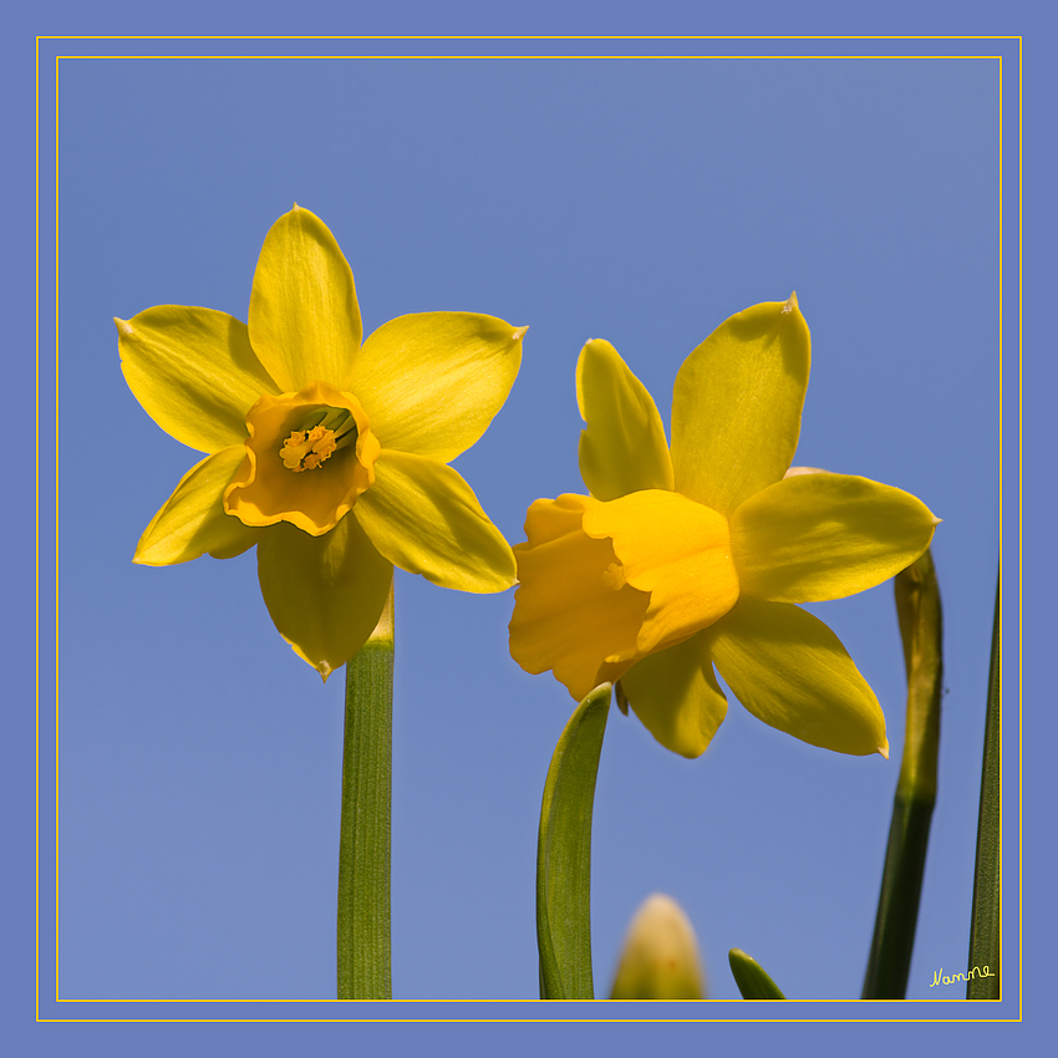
**Question:** Which has more distance from the camera: the flower center at x=318, y=438 or the flower bud at x=660, y=955?
**Answer:** flower bud

**Question:** How wide must the gripper open to fit around the yellow petal at x=739, y=406? Use centimetres.
**Answer:** 1.8

**Question:** Give an estimate of the overall length of the yellow petal at x=739, y=406. Use centimetres.
**Answer:** 3.0

**Question:** the flower bud at x=660, y=955 how wide
Use centimetres.
**Answer:** 1.2

**Question:** The flower center at x=318, y=438 — how long is it? Use centimetres.
**Answer:** 1.2

